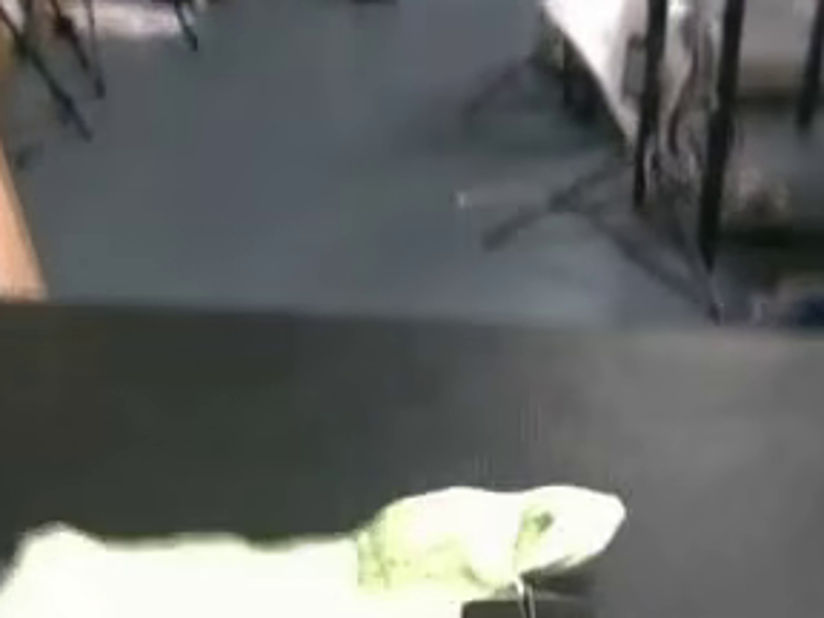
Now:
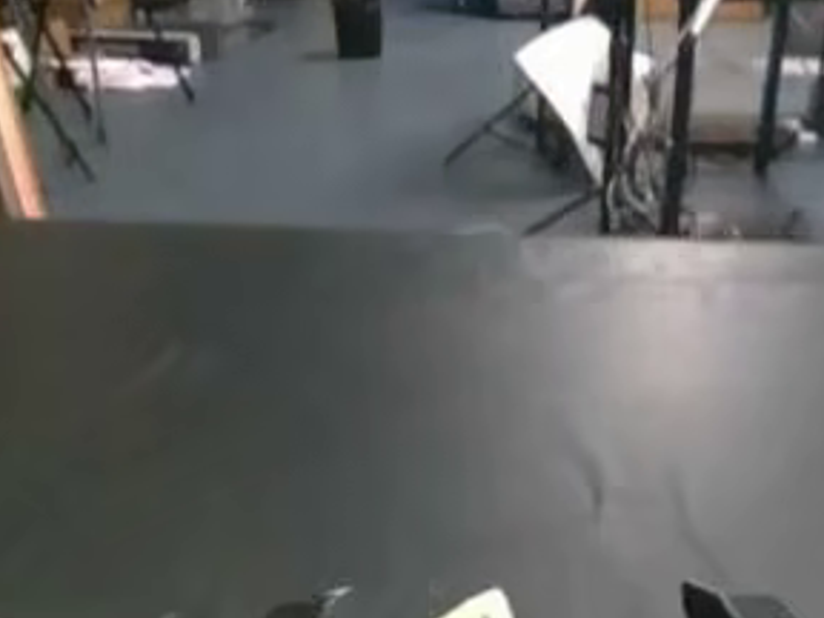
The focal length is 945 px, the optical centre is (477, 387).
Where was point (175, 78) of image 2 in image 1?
[178, 24]
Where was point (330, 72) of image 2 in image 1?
[341, 15]
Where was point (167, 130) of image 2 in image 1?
[168, 81]
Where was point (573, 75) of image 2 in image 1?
[603, 24]
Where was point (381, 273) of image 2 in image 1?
[381, 417]
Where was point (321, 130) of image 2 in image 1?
[332, 80]
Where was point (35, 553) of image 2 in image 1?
out of view
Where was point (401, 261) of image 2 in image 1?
[412, 393]
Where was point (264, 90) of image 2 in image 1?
[272, 36]
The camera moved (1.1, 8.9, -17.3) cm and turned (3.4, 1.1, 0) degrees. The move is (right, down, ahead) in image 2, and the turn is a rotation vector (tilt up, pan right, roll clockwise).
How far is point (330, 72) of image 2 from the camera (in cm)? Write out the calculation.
Match in image 1: (341, 15)
Lens distortion: small
Without the rotation = (341, 15) rotated by (-3.4, -1.1, 0) degrees = (326, 77)
Parallax in y = 77 - 72 = 5 px, too small to triangulate
Depth ≈ 463.0 cm
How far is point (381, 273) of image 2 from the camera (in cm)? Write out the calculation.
Match in image 1: (381, 417)
Lens distortion: small
Without the rotation = (381, 417) rotated by (-3.4, -1.1, 0) degrees = (362, 473)
Parallax in y = 473 - 273 = 200 px
Pixels from centre = 473 - 387 = 86 px
Depth = (focal length × move down - pixels from centre × move ahead) / parallax = (945 × 8.9 - 86 × (-17.3)) / 200 = (8410.5 - (-1487.8)) / 200 = 9898.3 / 200 = 49.5 cm
